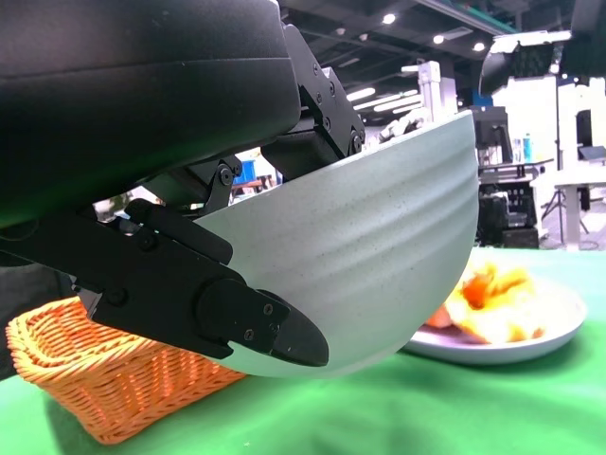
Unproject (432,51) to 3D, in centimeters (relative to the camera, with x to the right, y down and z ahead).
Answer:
(178.8, -257.6, 537.0)

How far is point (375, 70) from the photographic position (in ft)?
16.934

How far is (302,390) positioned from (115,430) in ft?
0.486

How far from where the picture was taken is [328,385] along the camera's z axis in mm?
313

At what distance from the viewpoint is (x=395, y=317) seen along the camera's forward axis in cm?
17.4

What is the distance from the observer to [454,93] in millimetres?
5448

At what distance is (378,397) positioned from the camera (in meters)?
0.288

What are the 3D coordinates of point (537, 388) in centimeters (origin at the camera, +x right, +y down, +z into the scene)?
(17.0, 11.9, 27.4)

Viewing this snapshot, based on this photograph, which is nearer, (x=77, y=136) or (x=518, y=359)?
(x=77, y=136)

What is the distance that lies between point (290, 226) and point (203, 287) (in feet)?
0.142

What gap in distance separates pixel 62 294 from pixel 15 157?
877 millimetres

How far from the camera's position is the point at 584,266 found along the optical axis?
0.499 metres

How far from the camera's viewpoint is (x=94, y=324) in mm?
398

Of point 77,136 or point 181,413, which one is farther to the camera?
point 181,413

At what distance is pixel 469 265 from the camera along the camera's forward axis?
0.350 m

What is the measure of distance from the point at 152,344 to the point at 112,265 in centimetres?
20.7

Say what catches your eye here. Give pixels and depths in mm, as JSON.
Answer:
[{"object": "plate", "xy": [504, 348], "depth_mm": 293}]
